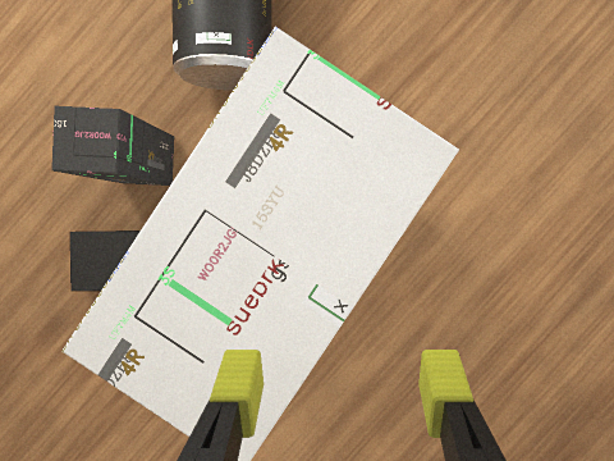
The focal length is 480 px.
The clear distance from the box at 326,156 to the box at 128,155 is 0.07 m.
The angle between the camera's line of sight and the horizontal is 85°.
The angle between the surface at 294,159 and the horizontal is 0°.
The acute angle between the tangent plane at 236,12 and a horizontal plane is 28°.
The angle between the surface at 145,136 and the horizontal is 90°.
